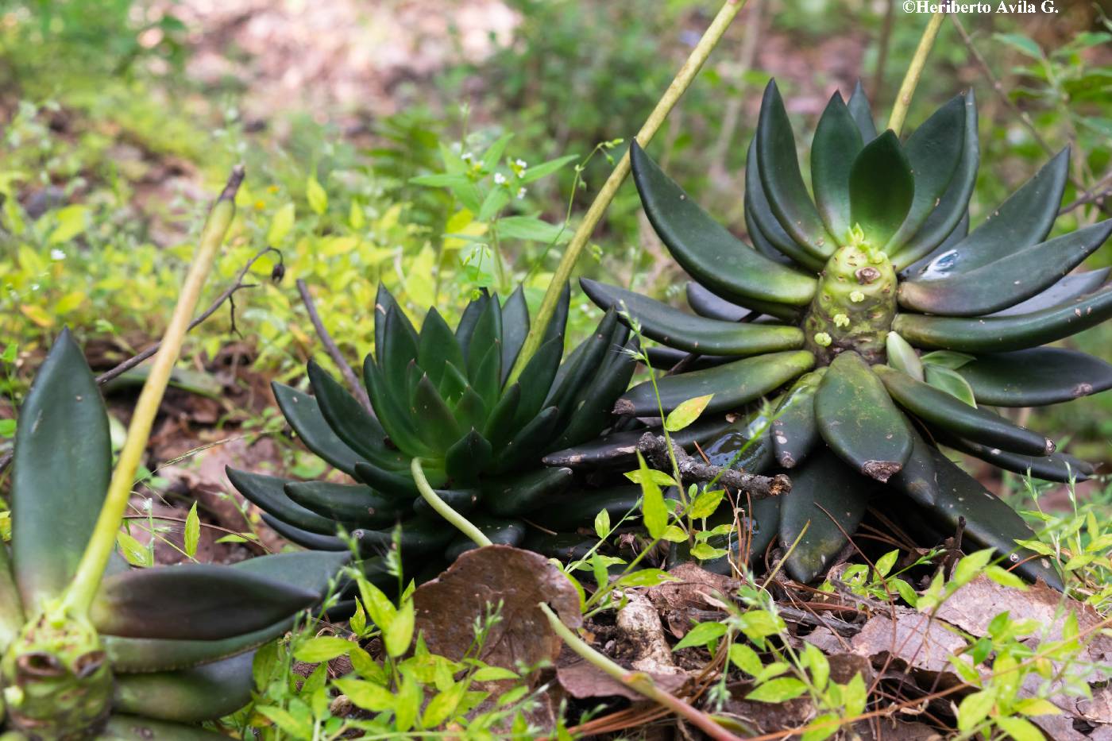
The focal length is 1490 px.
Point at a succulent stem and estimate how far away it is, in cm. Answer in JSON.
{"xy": [149, 407], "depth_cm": 64.9}
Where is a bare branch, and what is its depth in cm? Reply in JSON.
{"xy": [709, 469], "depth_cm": 79.2}
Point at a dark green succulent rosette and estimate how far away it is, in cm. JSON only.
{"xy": [448, 430], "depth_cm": 82.1}
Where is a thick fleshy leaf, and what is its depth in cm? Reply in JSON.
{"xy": [58, 472], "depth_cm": 69.5}
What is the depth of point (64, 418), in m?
0.705
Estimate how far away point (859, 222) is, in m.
0.881
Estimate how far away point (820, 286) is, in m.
0.879
